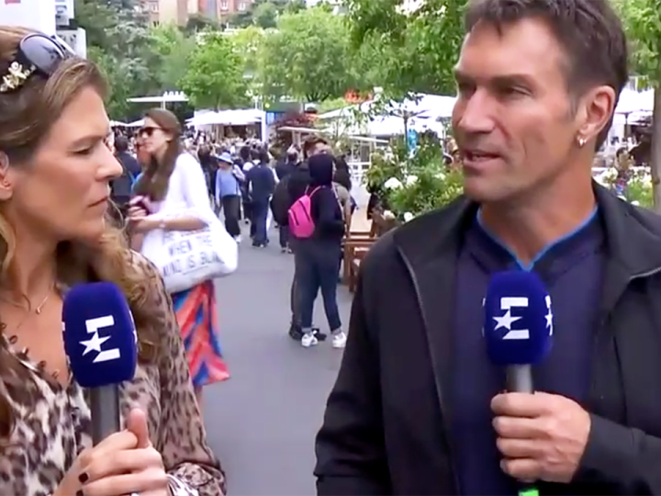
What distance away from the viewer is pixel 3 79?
7.39 ft

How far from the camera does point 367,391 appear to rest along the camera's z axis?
8.14 feet

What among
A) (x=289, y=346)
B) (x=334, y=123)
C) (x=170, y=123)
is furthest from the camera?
(x=334, y=123)

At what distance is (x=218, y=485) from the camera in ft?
8.15

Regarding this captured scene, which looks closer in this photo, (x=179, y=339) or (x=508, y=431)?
(x=508, y=431)

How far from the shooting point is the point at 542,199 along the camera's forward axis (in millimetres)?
2309

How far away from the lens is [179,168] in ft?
24.3

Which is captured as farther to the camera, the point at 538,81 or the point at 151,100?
the point at 151,100

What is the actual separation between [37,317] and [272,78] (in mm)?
43842

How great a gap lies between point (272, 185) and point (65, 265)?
21481 mm

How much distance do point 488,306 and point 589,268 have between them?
274 mm

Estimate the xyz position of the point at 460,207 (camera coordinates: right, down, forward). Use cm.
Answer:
(25, -8, 247)

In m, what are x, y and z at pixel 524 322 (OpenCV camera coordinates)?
(0.31, 0.12, 2.06)

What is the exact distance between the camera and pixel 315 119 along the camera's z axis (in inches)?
1489

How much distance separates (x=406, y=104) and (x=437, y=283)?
69.7ft

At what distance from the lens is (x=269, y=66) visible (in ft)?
149

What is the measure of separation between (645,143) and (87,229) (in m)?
14.7

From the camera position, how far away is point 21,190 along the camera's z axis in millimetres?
2282

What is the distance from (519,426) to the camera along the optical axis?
2.01 meters

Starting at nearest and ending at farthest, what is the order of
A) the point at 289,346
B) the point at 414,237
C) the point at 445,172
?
the point at 414,237, the point at 289,346, the point at 445,172

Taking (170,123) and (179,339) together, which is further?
(170,123)

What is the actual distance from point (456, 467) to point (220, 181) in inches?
853

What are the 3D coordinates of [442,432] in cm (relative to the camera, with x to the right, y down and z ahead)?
(20, 32, 227)
